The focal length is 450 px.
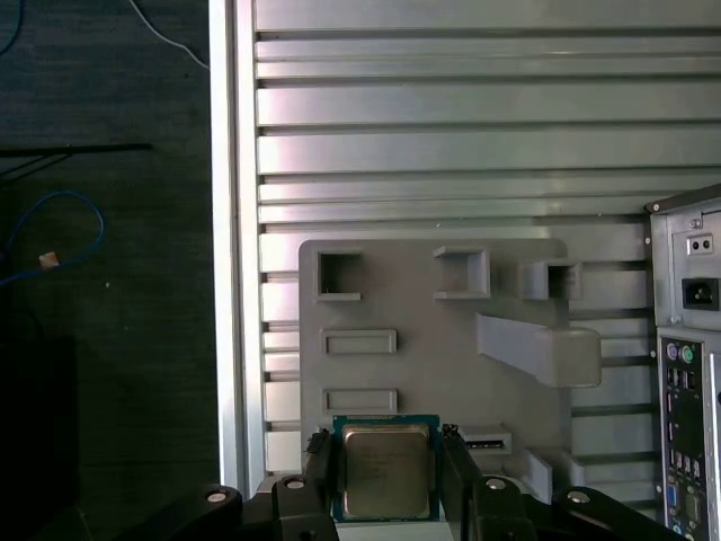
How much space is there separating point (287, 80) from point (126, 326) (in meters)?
1.04

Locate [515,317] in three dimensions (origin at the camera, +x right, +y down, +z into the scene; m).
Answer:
(0.125, 0.033, 0.359)

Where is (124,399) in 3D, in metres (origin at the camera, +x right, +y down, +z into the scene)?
(-0.629, 0.328, 1.174)

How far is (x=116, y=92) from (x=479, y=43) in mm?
1167

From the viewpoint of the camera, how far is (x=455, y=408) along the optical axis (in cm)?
35.4

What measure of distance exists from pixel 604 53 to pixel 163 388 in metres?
1.19

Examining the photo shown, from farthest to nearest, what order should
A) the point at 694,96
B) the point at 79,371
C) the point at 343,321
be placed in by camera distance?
the point at 79,371 > the point at 694,96 > the point at 343,321

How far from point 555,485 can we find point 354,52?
377mm

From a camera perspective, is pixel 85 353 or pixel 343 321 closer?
pixel 343 321

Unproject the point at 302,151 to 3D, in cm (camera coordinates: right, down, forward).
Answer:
(-4.8, -10.2, 36.3)

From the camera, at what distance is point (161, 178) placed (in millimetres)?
1200

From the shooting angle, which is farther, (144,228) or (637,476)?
(144,228)

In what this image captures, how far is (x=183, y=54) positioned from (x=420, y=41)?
1075 millimetres

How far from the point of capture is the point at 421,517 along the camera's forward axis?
5.90 inches

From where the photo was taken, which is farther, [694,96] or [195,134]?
[195,134]

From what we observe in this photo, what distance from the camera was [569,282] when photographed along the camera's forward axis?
33.1 cm

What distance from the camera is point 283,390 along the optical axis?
1.171 feet

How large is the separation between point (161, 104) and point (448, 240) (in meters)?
1.13

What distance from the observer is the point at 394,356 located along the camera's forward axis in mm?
353

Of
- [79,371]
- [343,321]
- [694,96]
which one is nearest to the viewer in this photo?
[343,321]

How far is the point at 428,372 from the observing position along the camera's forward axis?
1.163 ft

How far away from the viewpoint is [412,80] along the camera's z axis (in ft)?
1.21

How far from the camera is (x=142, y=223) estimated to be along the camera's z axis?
119.7 cm
